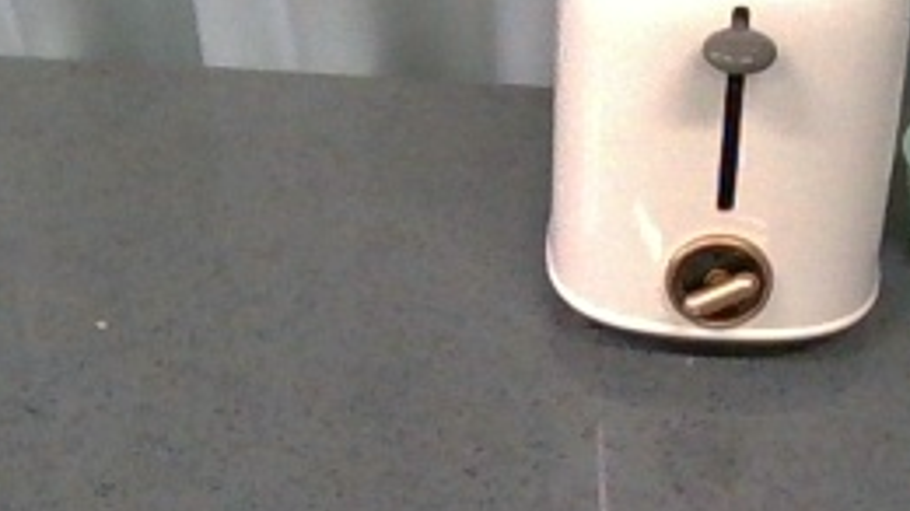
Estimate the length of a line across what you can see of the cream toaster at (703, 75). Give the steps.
Physical size ≈ 12.3 cm
Endpoints: (559, 68), (901, 85)
Apparent size = √((901 - 559)² + (85 - 68)²) = 342 px
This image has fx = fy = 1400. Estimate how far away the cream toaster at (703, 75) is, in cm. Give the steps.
Distance = focal length · physical size / apparent size = 1400 · 12.3 / 342 = 50.4 cm
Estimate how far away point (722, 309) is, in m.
0.527
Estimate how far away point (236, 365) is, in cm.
54.8
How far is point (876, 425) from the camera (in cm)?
52.2
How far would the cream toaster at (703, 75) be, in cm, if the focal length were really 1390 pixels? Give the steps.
Distance = focal length · physical size / apparent size = 1390 · 12.3 / 342 = 50.0 cm
